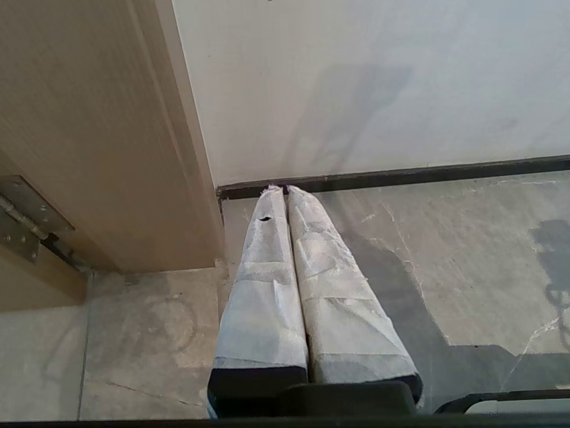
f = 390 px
Question: I'd like the distance from the camera to the door hinge near (10, 214). Answer in centimeters. Just the number.
Answer: 48.7

Question: Can you tell me which is farther away, the spot at pixel (101, 314) or the spot at pixel (350, 77)?
Answer: spot at pixel (101, 314)

Question: Could you work out the distance between the spot at pixel (101, 314) and the door hinge near (10, 214) in centimeters? Just the number.
Answer: 26.6

Question: Depth of the spot at pixel (466, 227) from the viewer in centimeters? Just the number.
Answer: 81.4

Question: What's the straight distance from the spot at pixel (244, 191) over to the spot at pixel (466, 227) in centimeters? Just the number.
Answer: 45.7

Question: What is the distance between the camera and the spot at pixel (244, 191) in centimeters? Just the number.
Answer: 80.8

